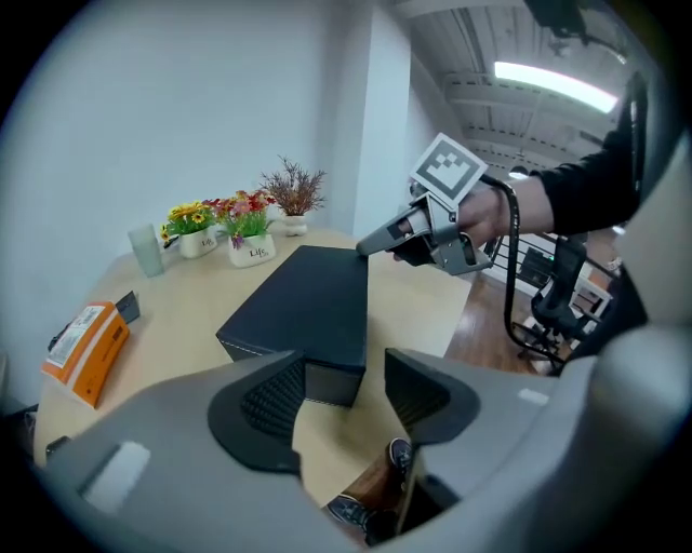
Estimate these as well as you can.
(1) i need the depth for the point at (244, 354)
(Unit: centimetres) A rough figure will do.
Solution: 12 cm.
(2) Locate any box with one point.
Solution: (307, 302)
